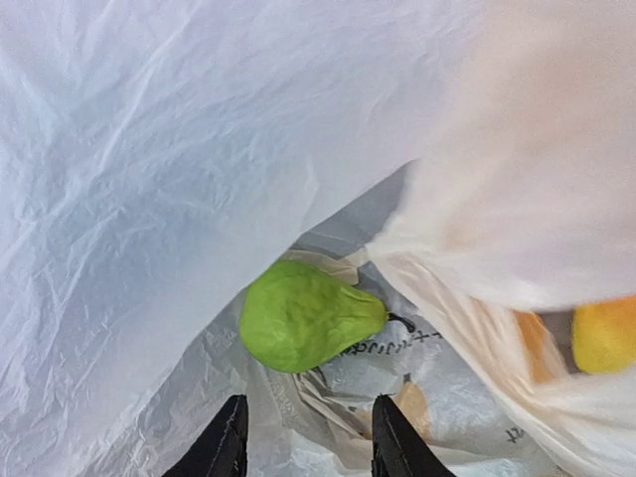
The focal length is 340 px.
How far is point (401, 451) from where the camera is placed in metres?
0.06

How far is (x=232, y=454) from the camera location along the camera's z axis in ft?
0.24

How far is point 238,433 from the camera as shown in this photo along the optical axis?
79 mm

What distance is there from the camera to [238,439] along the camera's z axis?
0.08m

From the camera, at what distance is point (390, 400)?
0.09 m
